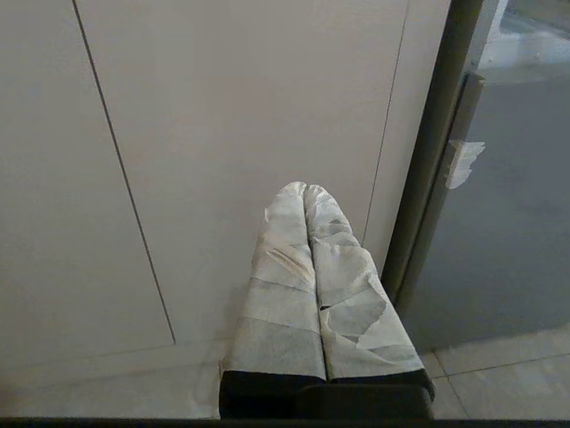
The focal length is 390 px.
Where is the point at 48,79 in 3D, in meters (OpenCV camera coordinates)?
(-0.323, -0.183, 0.516)

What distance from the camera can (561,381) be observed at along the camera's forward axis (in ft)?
3.50

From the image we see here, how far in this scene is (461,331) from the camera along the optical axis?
106.7 cm

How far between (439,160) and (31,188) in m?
0.69

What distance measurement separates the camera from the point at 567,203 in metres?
0.80

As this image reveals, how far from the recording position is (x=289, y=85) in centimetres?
60.8

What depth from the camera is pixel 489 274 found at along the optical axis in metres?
0.90

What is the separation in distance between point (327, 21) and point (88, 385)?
1.02 metres

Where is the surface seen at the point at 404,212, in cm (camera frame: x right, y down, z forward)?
(25.1, -0.3, 84.1)

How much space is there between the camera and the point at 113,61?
0.52m

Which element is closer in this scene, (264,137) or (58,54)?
(58,54)

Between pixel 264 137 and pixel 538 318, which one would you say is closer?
pixel 264 137

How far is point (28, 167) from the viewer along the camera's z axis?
588 millimetres

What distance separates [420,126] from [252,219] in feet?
1.19

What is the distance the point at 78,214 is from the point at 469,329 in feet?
3.29

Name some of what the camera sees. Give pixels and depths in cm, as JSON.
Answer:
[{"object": "whitish tape scrap", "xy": [462, 161], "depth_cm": 66.5}, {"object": "pale cabinet doors", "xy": [245, 119], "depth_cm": 62.7}]

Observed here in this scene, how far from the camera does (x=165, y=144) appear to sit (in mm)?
619
